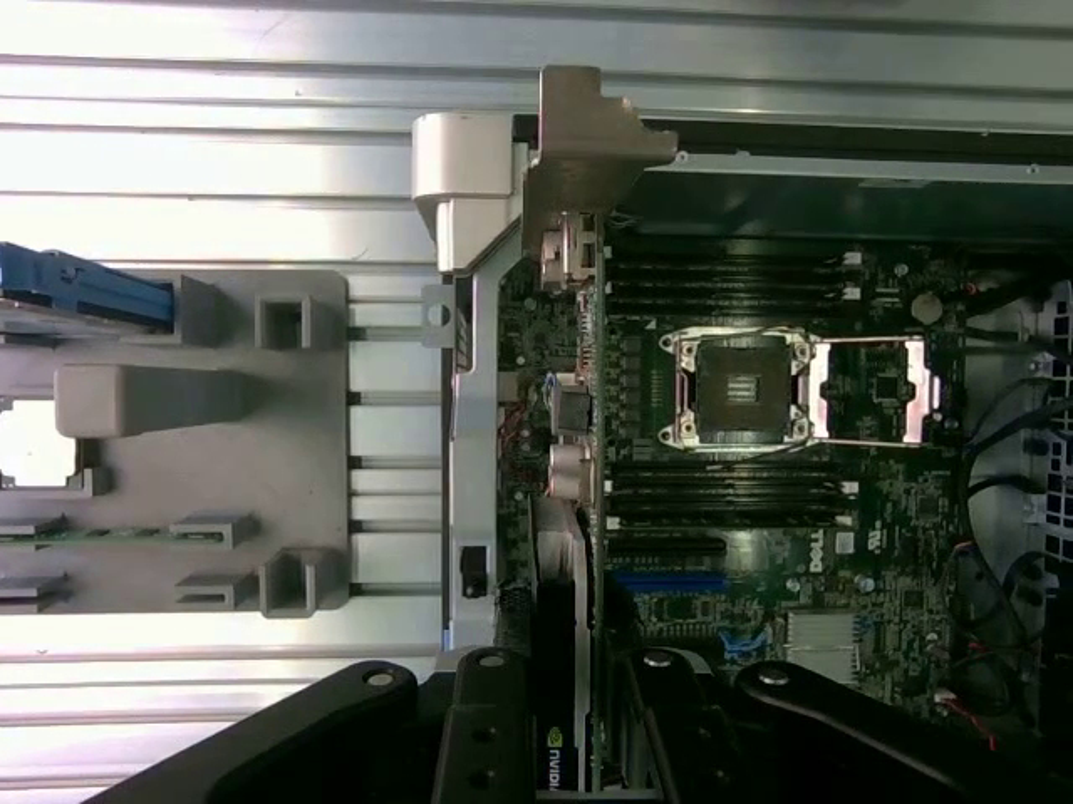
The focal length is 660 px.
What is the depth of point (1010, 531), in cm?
42.8
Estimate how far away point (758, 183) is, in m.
0.26
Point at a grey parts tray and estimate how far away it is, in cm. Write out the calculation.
Position in the image: (203, 501)
Endpoints: (174, 273), (174, 610)
Apparent size = 610 - 273 = 337 px
Actual size ≈ 20.1 cm
Distance = focal length × actual size / apparent size = 660 × 20.1 / 337 = 39.4 cm
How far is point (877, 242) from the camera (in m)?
0.40
